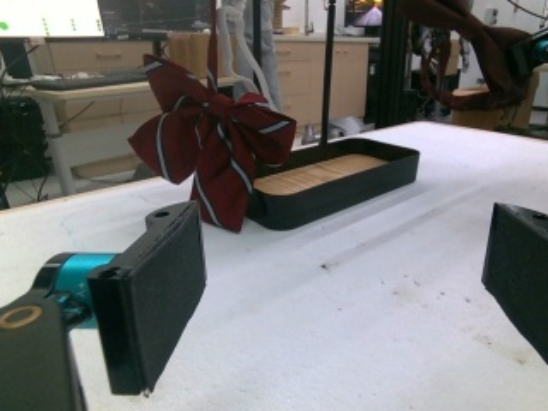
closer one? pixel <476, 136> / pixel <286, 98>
pixel <476, 136>
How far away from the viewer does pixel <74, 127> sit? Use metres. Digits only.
1.90
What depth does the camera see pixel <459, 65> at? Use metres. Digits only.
3.40
